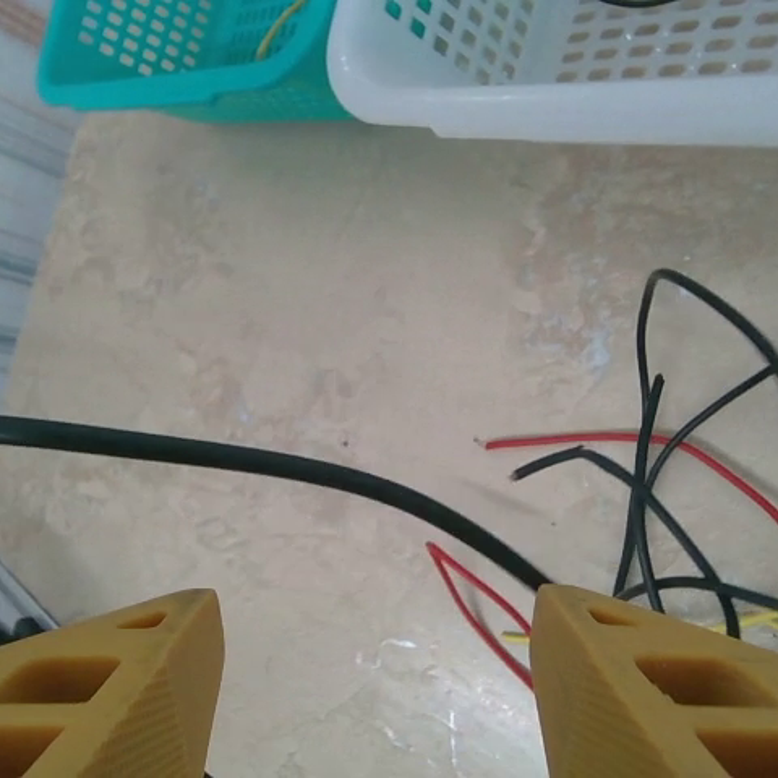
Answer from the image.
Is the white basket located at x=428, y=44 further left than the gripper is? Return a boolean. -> false
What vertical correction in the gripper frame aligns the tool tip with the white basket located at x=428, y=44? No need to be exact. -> 8 cm up.
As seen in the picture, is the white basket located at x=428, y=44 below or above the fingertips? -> Above.
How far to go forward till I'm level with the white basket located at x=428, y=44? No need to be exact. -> 23 cm forward.
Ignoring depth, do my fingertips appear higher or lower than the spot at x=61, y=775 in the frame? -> Higher.
